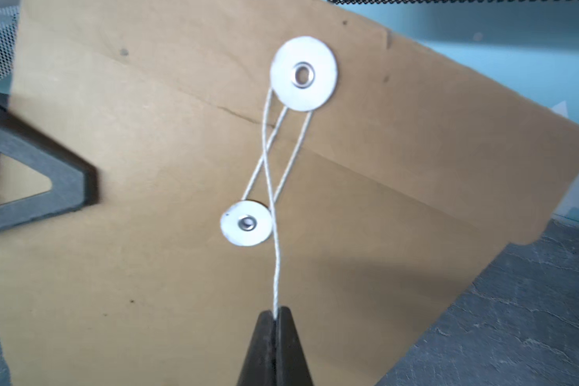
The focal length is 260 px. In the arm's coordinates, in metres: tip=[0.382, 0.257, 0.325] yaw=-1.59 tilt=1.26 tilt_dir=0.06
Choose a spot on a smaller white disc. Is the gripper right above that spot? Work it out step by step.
Smaller white disc: at (247, 219)
Spot straight below the gripper: below the picture
Offset right in the picture ≈ -0.011 m
Offset up in the picture ≈ 0.040 m
Picture right, in the arm's axes = (cos(yaw), sin(yaw)) = (cos(-1.59), sin(-1.59)) = (-0.019, -1.000)
Picture up, in the arm's axes = (-sin(yaw), cos(yaw)) = (1.000, -0.019)
Move = offset right · picture right + offset up · picture up = -0.011 · (-0.019, -1.000) + 0.040 · (1.000, -0.019) = (0.040, 0.010) m
New position = tip + move = (0.382, 0.257) + (0.040, 0.010) = (0.422, 0.267) m
Distance to move = √(0.040² + 0.010²) = 0.041 m
Lined up (within 0.02 m)? 0.041 ≥ 0.02, so no
